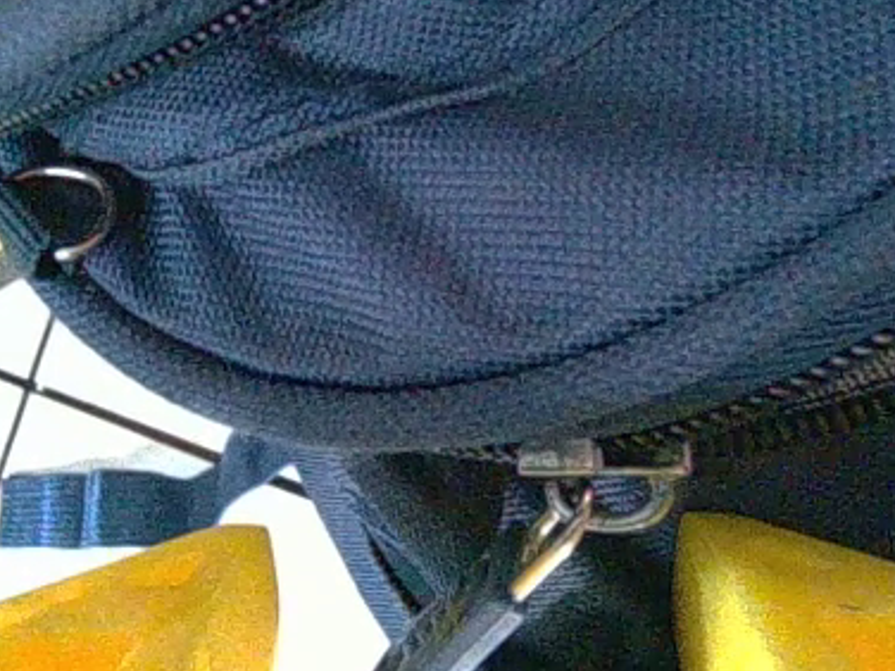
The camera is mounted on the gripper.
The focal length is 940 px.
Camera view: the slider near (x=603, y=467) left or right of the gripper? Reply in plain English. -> Hmm, right.
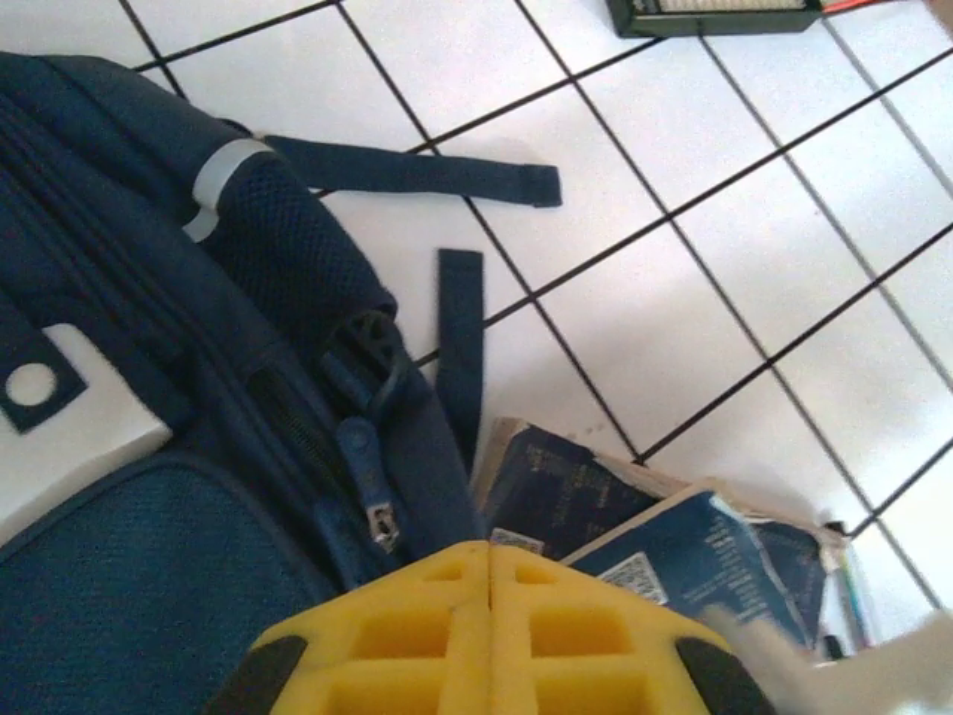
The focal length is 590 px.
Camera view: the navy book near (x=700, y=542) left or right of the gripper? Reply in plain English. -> Hmm, right.
